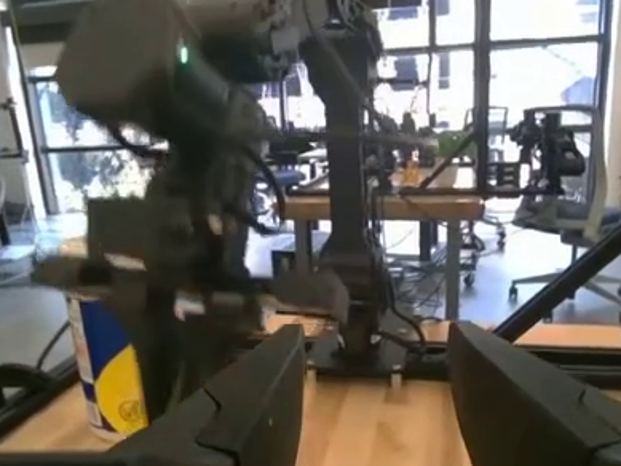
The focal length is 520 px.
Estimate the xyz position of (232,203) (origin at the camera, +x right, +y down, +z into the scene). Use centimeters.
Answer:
(-4.4, -1.7, 29.6)

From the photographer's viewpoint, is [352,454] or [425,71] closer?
[352,454]

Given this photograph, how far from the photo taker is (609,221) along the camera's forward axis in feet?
8.532

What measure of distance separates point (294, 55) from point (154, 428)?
0.320m

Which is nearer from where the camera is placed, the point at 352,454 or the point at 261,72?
the point at 261,72

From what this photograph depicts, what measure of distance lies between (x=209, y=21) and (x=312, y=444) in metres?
0.404

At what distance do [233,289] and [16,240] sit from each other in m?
4.950

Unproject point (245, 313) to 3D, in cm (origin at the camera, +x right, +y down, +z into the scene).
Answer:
(-3.6, 4.5, 29.0)

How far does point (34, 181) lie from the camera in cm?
491.5

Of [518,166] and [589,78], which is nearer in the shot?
[518,166]

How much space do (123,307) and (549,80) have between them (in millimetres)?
4461

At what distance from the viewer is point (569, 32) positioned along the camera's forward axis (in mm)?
3960

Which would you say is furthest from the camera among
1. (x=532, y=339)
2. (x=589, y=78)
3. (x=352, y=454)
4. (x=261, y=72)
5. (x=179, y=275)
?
(x=589, y=78)

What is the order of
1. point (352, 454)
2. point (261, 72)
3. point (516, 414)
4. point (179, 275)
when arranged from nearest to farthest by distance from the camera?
point (516, 414), point (179, 275), point (261, 72), point (352, 454)

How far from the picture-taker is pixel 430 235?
3.383m

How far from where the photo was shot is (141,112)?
0.248 meters

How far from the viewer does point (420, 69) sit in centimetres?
417.7

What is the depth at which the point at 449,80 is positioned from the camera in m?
4.106

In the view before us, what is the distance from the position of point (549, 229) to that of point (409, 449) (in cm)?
258.3

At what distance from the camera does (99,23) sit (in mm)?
255

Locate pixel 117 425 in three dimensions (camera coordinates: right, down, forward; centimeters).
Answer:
(-20.1, 20.0, 54.0)

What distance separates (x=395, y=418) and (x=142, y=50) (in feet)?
1.492

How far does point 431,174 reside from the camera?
6.832 ft
